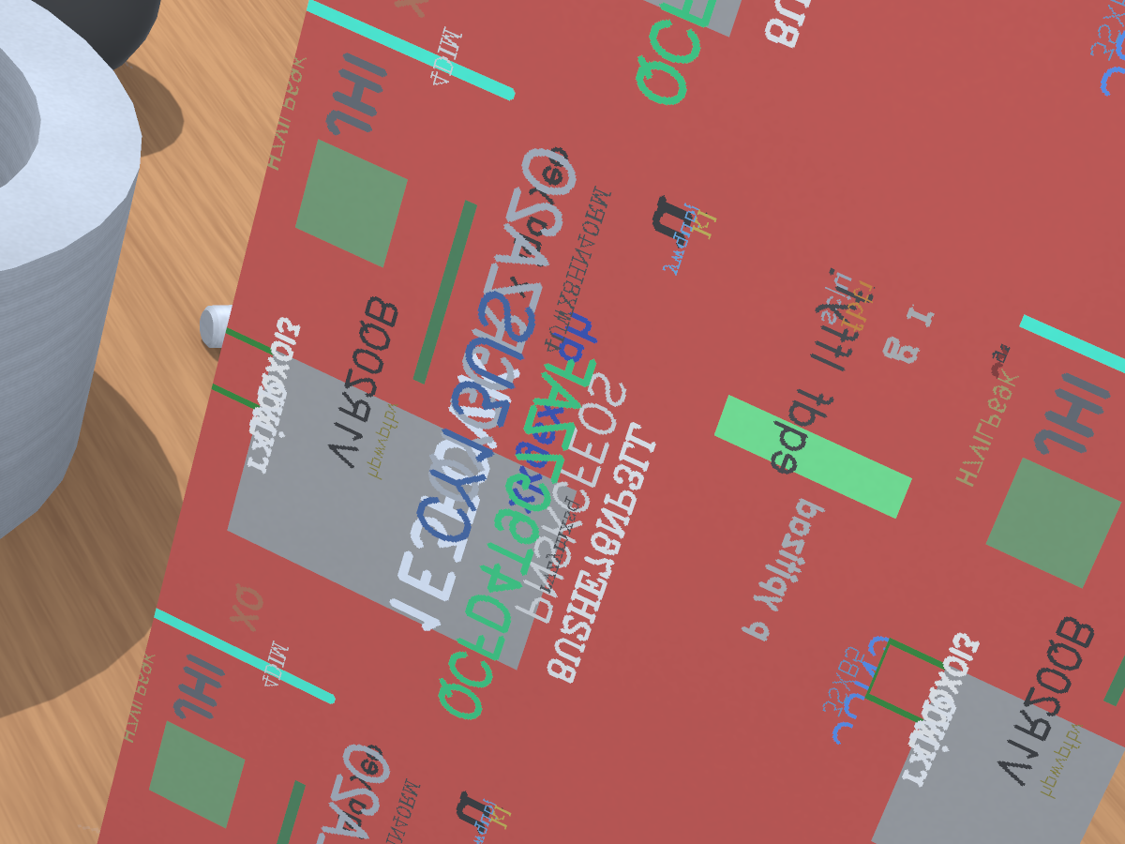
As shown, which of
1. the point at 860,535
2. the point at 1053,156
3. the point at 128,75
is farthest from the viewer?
the point at 128,75

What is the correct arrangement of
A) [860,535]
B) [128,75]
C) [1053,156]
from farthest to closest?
[128,75] → [860,535] → [1053,156]

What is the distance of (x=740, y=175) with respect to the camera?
26.5 cm

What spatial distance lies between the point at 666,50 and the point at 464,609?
0.207ft

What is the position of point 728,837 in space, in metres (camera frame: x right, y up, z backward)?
(0.016, -0.040, -0.295)

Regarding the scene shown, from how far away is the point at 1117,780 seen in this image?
44.7cm

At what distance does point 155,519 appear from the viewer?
436 mm

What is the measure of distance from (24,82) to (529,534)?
0.172m

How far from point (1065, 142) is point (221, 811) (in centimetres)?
12.1

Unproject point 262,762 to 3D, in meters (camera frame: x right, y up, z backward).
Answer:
(-0.031, -0.035, -0.314)

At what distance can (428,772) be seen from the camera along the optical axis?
30.6cm

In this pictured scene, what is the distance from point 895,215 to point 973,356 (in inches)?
0.56

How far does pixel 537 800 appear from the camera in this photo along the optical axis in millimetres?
302

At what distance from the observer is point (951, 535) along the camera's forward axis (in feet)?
0.892

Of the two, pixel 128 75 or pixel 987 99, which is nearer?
pixel 987 99

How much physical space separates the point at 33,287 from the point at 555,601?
0.130m

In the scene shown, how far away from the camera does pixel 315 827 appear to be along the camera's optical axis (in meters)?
0.315

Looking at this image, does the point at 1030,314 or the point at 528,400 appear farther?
the point at 528,400

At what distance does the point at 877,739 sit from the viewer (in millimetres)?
284

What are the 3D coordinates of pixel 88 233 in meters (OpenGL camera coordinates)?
(-0.063, 0.025, -0.403)

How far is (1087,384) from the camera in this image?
261 mm
